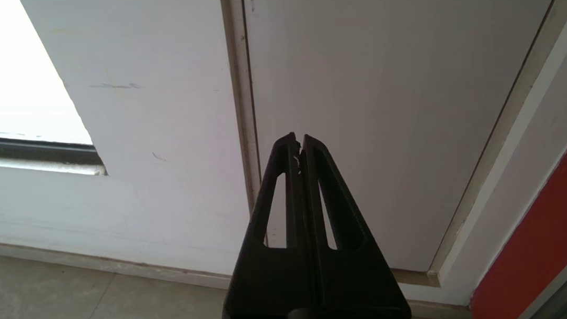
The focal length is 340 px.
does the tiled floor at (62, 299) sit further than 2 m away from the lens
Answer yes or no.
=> no
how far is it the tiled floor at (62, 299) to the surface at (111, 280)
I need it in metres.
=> 0.173 m
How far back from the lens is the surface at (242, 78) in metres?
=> 0.702 m
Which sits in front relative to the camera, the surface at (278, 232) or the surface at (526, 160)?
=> the surface at (526, 160)
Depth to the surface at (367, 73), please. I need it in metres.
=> 0.659 m
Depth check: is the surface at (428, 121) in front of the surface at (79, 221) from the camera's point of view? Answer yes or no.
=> yes
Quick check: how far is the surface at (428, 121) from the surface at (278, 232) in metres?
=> 0.493 m
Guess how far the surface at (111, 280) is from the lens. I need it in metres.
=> 1.262 m
